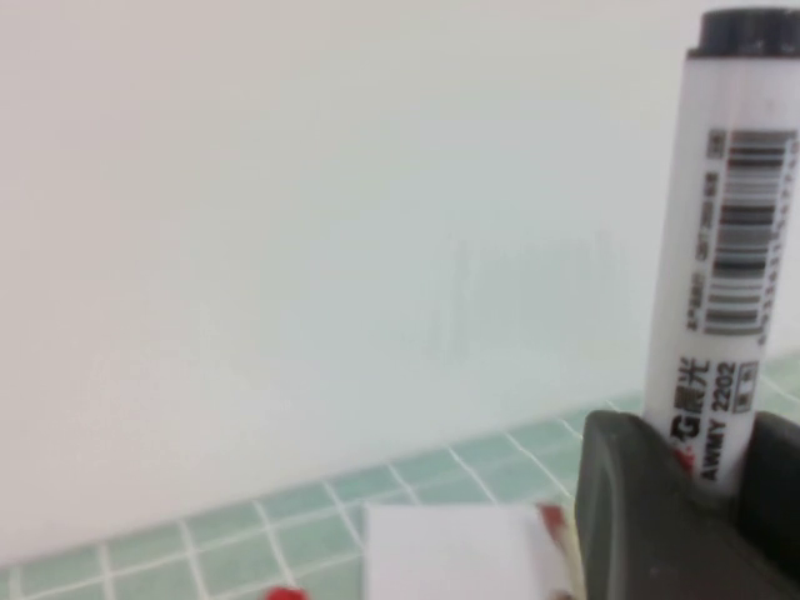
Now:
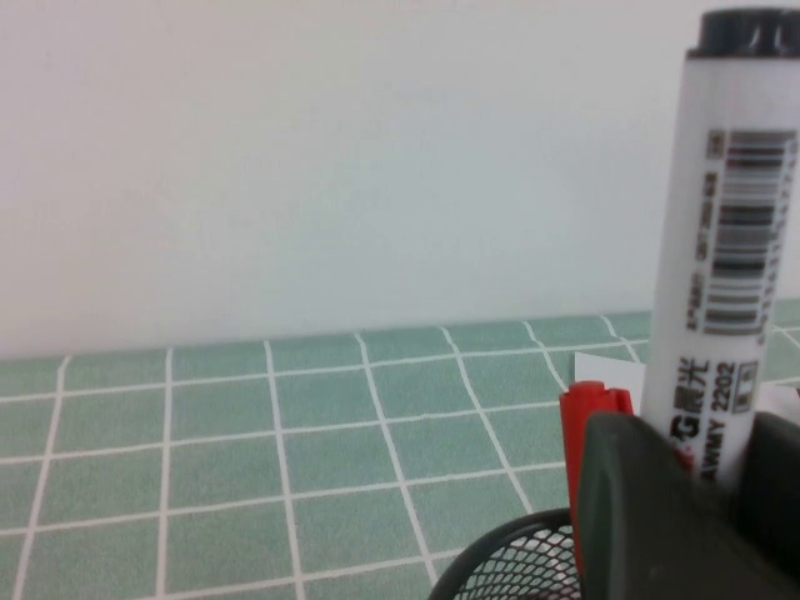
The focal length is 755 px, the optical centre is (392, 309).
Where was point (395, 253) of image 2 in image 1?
[199, 445]
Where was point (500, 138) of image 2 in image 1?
[271, 343]
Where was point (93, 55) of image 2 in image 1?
out of view
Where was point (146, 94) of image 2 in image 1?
out of view
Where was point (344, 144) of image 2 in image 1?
[139, 369]
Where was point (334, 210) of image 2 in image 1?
[139, 421]
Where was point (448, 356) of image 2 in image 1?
[257, 526]
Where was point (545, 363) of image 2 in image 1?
[339, 517]
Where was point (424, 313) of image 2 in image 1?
[235, 488]
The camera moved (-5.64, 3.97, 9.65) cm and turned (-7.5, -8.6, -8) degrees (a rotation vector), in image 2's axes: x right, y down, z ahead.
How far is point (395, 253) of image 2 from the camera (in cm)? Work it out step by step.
In image 1: (199, 445)
Lens distortion: small
With the camera's turn undone = (199, 445) rotated by (7.5, 8.6, 8) degrees = (308, 323)
Parallax in x = 308 - 395 = -87 px
Pixels from centre = 308 - 392 = -84 px
Depth = (focal length × move right - pixels from centre × move ahead) / parallax = (755 × (-5.64) - (-84) × 9.65) / (-87) = (-4258.2 - (-810.6)) / (-87) = -3447.6 / (-87) = 39.6 cm
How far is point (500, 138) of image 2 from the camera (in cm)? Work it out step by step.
In image 1: (271, 343)
Lens distortion: small
With the camera's turn undone = (271, 343) rotated by (7.5, 8.6, 8) degrees = (388, 235)
Parallax in x = 388 - 500 = -112 px
Pixels from centre = 388 - 392 = -4 px
Depth = (focal length × move right - pixels from centre × move ahead) / parallax = (755 × (-5.64) - (-4) × 9.65) / (-112) = (-4258.2 - (-38.6)) / (-112) = -4219.6 / (-112) = 37.7 cm
